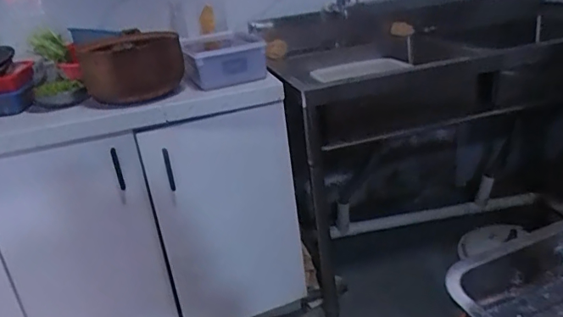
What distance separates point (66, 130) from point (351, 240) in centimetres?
125.6

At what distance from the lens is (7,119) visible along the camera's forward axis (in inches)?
50.17

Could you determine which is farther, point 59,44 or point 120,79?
point 59,44

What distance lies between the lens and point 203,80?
1235 millimetres

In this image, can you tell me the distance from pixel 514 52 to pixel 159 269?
51.44 inches

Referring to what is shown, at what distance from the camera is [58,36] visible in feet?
4.731

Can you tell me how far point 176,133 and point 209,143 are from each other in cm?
8.4

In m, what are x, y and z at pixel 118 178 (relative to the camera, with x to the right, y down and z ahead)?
(-0.433, 0.053, 1.298)

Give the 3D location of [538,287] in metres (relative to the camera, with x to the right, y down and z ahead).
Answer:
(0.249, 0.125, 0.473)

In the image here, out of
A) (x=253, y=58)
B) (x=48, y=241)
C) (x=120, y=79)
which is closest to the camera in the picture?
(x=120, y=79)

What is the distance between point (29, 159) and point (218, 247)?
54.4cm

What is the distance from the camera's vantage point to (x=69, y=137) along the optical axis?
1257 mm

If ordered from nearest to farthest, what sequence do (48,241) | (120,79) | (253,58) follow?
(120,79), (253,58), (48,241)

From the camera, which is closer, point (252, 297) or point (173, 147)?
point (173, 147)

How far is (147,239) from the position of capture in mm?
1363

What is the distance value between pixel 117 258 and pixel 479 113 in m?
1.237

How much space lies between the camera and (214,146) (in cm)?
124.3

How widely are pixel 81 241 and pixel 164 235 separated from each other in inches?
9.07

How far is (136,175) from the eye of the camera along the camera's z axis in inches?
50.86

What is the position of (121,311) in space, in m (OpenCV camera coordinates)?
(-0.468, 0.448, 1.431)

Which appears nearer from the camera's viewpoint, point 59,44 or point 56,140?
point 56,140

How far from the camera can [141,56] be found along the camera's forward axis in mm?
1089

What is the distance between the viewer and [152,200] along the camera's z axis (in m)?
1.313
